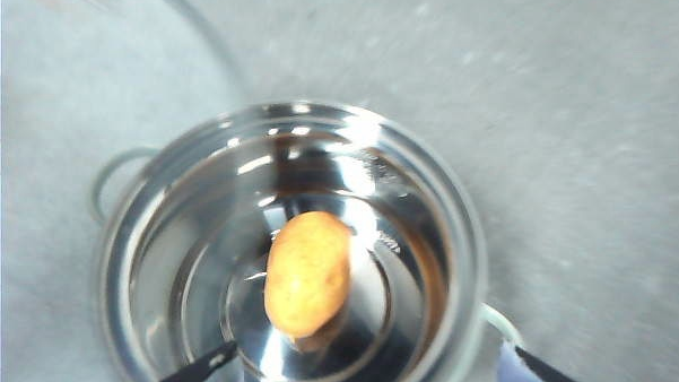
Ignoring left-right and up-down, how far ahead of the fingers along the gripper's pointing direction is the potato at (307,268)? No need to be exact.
19 centimeters.
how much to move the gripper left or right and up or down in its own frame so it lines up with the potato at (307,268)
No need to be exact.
Left 4 centimeters, then down 6 centimeters.
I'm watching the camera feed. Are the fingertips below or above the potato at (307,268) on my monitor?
Below.
